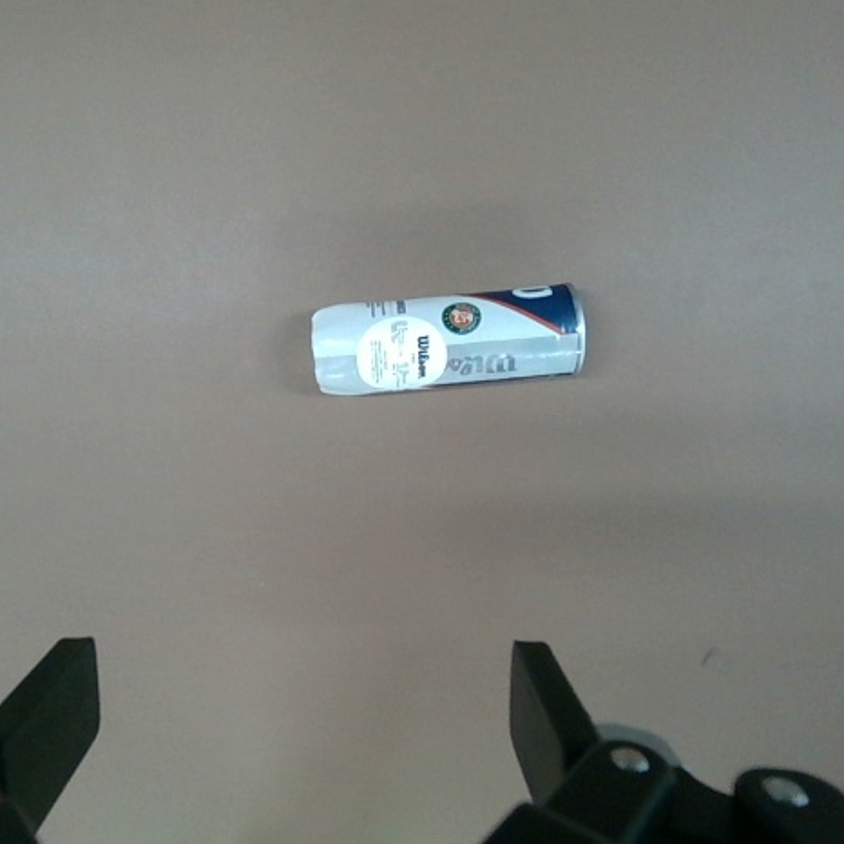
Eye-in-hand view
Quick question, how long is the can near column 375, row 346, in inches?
approx. 8.2 in
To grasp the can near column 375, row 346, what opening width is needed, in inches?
approx. 2.7 in
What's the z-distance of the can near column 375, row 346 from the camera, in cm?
approx. 54.6 cm
